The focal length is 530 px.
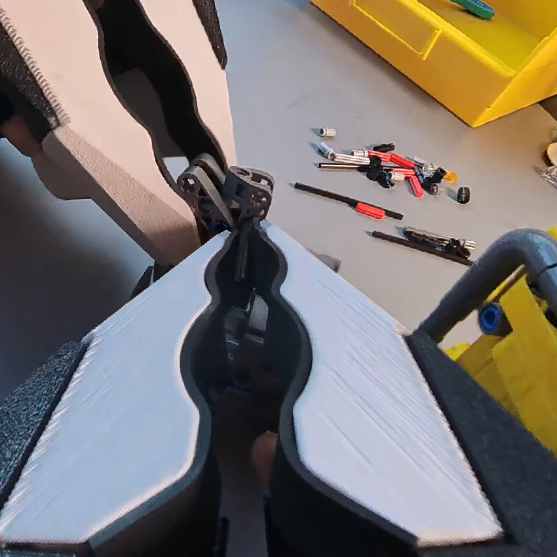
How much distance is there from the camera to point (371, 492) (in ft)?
0.227

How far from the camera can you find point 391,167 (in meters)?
0.331

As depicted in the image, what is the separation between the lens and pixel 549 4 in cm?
57.1

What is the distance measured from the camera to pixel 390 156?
13.32 inches

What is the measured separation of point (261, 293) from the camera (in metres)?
0.141

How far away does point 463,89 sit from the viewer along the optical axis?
39.1 cm

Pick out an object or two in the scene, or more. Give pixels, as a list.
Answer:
- thin black axle (242, 257)

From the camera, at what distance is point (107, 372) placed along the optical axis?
0.086 metres

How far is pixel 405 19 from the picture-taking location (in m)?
0.390
